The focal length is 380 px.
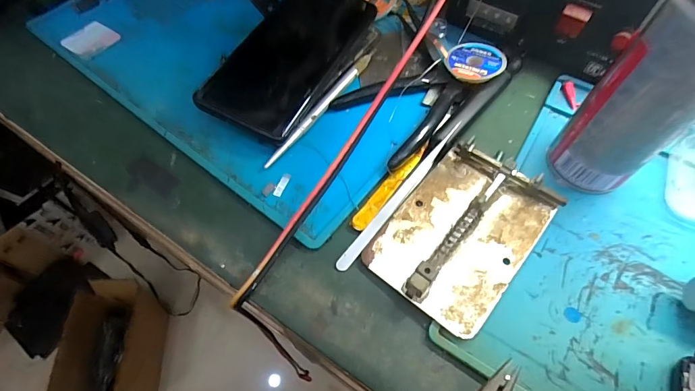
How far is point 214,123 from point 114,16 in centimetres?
17.5

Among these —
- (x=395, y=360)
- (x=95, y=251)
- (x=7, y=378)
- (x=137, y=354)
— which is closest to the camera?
(x=395, y=360)

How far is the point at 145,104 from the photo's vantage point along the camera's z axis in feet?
0.973

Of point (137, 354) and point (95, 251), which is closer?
point (137, 354)

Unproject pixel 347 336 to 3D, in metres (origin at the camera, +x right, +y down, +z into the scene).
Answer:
(0.000, 0.080, 0.213)

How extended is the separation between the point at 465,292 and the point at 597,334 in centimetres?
7.6

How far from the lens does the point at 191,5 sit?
353mm

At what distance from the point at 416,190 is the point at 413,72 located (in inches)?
4.59

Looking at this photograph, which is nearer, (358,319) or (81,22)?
(358,319)

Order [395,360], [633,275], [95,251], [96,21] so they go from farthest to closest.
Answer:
[95,251], [96,21], [633,275], [395,360]

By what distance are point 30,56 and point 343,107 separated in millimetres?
266

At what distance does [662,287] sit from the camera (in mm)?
226

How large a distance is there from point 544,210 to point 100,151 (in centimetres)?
30.3

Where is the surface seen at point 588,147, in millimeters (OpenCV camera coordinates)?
(150, -30, 234)

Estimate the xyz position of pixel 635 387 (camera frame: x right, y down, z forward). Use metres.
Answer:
(0.152, 0.101, 0.199)

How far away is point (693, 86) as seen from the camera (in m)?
0.181

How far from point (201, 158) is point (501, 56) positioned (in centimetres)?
24.0

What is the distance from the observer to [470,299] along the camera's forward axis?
0.218m

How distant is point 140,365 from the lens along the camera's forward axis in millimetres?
757

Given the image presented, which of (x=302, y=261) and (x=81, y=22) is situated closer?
(x=302, y=261)

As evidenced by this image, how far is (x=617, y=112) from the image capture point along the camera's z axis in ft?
0.692

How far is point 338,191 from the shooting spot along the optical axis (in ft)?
0.845

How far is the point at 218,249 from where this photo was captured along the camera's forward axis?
23.9cm
